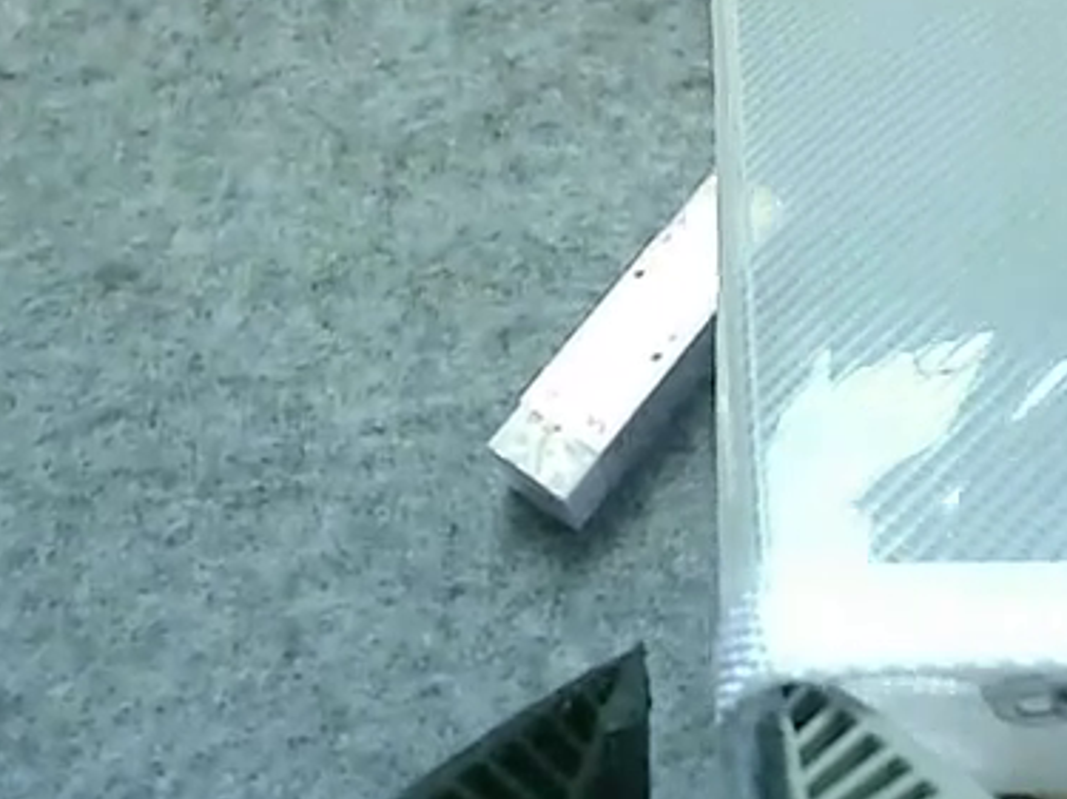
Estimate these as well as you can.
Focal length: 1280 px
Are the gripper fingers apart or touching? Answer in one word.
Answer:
Apart
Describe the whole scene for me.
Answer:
A long white block with small dark marks lies at an angle on a speckled grey-green surface. A shiny, see-through plastic item with a ribbed pattern fills the right side and covers one end of the block. Two ridged gripper fingers poke in from the bottom edge.
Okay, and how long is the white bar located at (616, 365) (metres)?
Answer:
0.046m
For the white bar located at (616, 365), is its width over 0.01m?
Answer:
yes
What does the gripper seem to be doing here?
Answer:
It seems to be handling or moving near a white bar-shaped object and a clear plastic item.
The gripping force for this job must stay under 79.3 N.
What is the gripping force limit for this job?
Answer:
The gripping force limit is 79.3 N.
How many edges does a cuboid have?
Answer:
Twelve edges
